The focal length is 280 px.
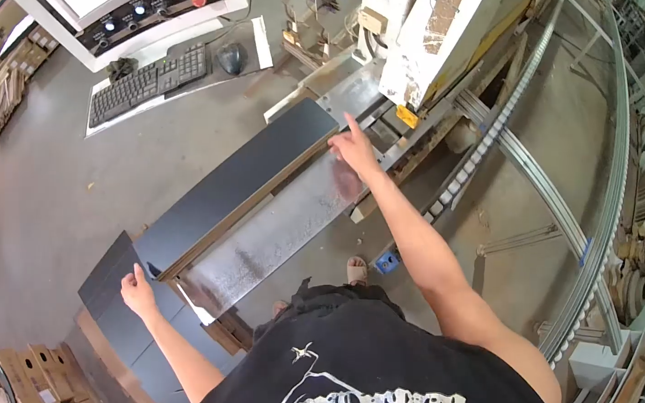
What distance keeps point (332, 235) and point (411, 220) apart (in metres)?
1.168

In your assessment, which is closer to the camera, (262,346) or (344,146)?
(262,346)

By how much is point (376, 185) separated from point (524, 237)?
4.711 feet

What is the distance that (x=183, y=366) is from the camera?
397mm

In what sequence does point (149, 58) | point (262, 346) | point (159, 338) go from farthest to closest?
1. point (149, 58)
2. point (159, 338)
3. point (262, 346)

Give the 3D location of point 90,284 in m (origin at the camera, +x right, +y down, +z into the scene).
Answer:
(-1.299, 0.484, 1.139)

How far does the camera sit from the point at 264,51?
638mm

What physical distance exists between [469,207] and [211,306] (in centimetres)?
158.7

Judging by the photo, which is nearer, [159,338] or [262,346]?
[262,346]

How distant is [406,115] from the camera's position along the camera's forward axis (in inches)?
25.65

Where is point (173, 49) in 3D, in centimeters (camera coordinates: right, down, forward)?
(-42.8, -45.8, 65.7)

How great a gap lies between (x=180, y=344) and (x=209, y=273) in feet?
0.732

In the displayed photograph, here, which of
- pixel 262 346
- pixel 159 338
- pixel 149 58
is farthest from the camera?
pixel 149 58

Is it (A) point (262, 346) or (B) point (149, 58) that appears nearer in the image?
(A) point (262, 346)

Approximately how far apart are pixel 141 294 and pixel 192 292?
0.162 metres

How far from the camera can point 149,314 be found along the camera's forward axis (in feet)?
1.429

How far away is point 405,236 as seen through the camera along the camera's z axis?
1.529 ft

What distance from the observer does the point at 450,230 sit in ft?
5.438

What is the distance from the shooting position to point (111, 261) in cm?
116.4

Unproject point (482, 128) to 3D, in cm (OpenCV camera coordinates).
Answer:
(56.8, -25.0, 84.3)

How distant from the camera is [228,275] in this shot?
0.617m

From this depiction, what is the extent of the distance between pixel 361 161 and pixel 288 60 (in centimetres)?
154.8

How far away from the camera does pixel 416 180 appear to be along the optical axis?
1.896m
